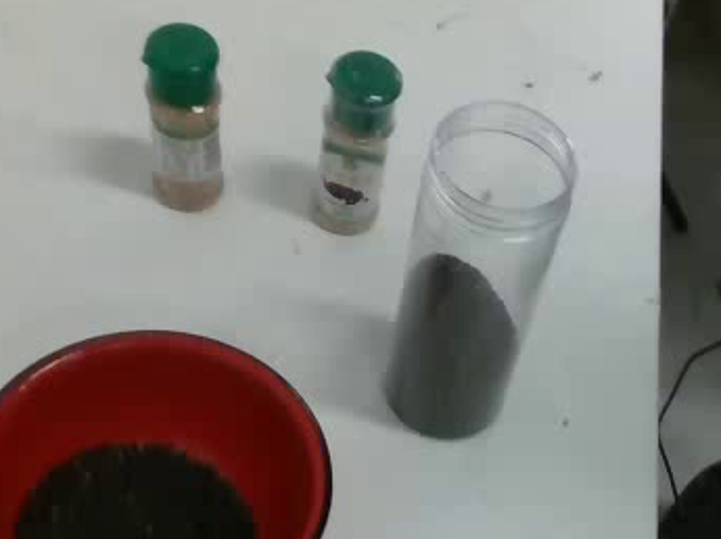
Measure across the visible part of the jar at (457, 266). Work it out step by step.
Real span: about 6.0 cm
Opposite edges: (409, 257), (542, 283)
Apparent span = sqrt((542 - 409)^2 + (283 - 257)^2) = 136 px
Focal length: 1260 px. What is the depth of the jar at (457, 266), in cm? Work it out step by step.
Distance from the camera = focal length * real span / apparent span = 1260 * 6.0 / 136 = 55.6 cm
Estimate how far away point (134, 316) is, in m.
0.662
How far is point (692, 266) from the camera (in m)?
1.472
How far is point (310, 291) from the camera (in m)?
0.689
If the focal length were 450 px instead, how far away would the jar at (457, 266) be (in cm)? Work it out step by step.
Distance from the camera = focal length * real span / apparent span = 450 * 6.0 / 136 = 19.9 cm
